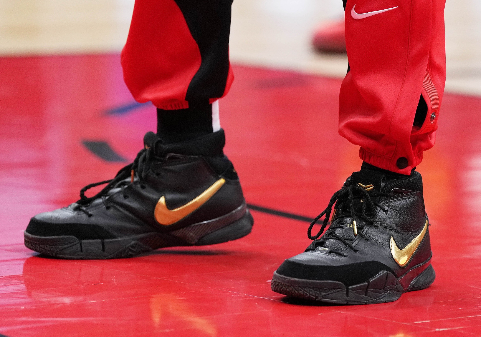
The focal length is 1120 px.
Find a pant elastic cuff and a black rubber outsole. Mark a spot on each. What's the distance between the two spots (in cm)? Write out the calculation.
Pant elastic cuff: pixel (389, 162), depth ≈ 141.2 cm
Black rubber outsole: pixel (129, 242), depth ≈ 159.1 cm
Offset across the image ≈ 36.2 cm
Depth offset = 159.1 − 141.2 = 17.9 cm
Distance = √(offset across the image² + depth offset²) = √(36.2² + 17.9²) = 40.4 cm
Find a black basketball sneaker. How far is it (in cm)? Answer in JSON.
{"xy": [151, 204], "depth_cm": 160.5}
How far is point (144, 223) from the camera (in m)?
1.607
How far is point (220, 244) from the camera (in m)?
1.693
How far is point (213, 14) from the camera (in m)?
1.594
